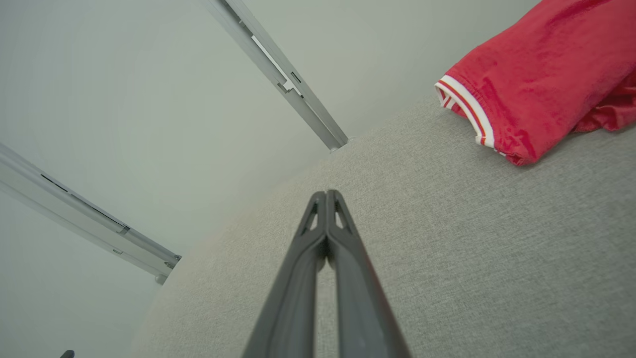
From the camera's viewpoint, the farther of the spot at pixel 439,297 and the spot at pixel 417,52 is the spot at pixel 417,52.
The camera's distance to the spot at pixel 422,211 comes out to 24.2cm.
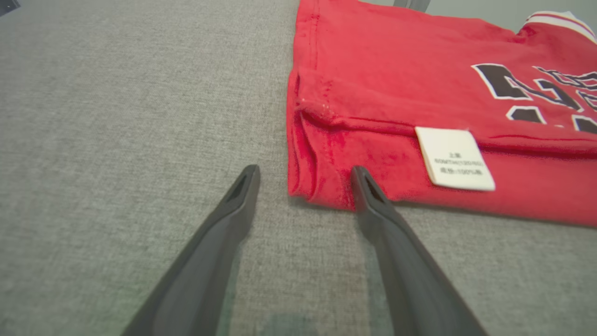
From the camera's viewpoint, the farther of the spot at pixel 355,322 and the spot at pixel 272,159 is the spot at pixel 272,159.
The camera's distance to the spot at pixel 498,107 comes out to 14.6cm.
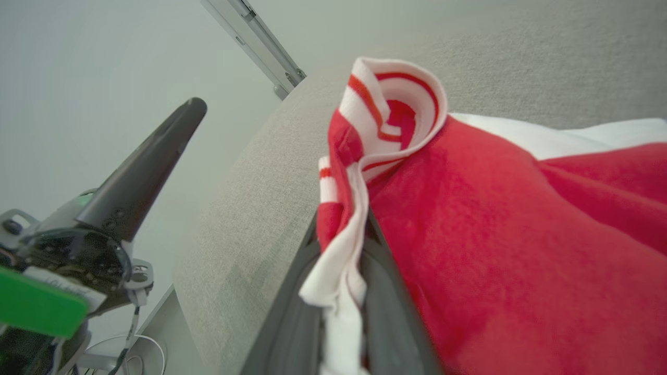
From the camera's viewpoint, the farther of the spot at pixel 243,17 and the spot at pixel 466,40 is the spot at pixel 243,17.
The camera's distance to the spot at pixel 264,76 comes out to 106.6cm.
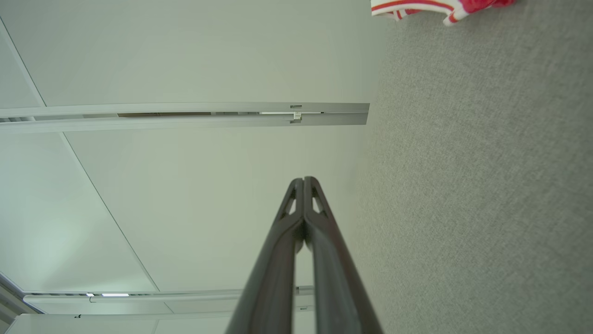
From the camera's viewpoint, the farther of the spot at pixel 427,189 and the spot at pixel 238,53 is the spot at pixel 238,53.
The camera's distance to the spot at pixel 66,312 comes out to 128.6cm.
